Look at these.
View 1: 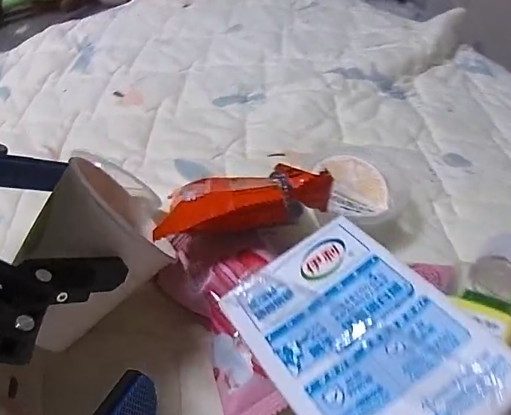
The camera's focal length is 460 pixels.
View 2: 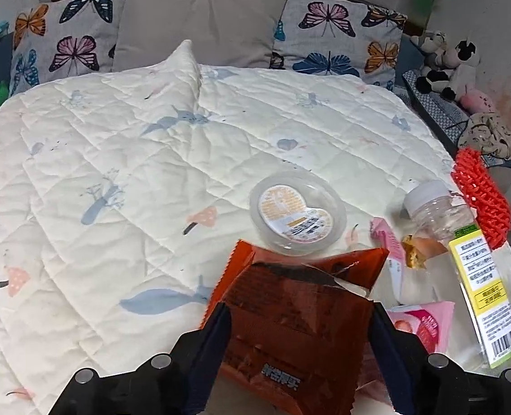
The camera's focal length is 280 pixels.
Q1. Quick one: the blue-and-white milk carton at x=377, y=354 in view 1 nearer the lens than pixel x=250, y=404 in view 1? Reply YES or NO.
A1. YES

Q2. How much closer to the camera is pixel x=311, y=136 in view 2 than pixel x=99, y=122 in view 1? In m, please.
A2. 0.081 meters

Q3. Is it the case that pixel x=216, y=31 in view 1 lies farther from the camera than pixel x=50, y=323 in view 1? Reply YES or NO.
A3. YES

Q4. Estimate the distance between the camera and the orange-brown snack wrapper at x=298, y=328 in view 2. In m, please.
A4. 0.109 meters

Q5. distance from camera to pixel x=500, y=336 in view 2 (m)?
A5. 0.115 meters

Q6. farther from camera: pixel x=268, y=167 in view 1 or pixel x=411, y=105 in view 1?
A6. Pixel x=411, y=105 in view 1

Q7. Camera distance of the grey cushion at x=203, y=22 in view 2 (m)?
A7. 0.786 meters

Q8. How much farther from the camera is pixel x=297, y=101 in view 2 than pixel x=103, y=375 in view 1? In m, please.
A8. 0.133 meters

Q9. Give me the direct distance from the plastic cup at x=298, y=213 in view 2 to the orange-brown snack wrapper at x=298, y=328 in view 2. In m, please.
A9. 0.105 meters

